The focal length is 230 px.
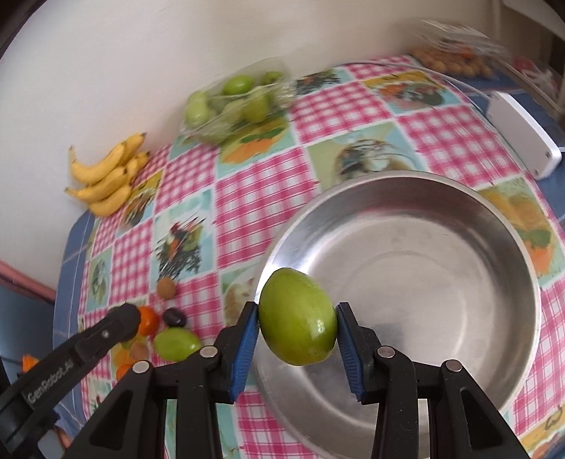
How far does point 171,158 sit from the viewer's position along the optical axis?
40.4cm

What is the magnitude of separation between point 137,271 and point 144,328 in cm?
11.0

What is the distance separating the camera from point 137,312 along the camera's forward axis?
142mm

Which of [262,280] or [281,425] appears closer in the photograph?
[281,425]

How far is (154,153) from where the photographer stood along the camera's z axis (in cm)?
45.4

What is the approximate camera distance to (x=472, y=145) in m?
0.19

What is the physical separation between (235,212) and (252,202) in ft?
0.07

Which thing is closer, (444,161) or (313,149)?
(444,161)

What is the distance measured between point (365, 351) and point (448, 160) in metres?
0.23

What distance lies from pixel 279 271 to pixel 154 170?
41.9 cm

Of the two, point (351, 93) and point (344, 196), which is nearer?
point (344, 196)

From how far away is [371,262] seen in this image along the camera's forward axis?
186mm

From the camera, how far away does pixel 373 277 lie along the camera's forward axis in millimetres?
180

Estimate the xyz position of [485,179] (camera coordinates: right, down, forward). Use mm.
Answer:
(211, -59, 171)

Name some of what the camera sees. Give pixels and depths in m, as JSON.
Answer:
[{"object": "green mango", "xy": [297, 317], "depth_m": 0.099}, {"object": "steel bowl", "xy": [423, 214], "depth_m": 0.181}]

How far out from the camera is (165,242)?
0.30 metres

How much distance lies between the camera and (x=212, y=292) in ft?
0.77

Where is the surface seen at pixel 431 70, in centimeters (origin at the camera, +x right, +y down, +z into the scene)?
(22.9, -25.9, 24.9)
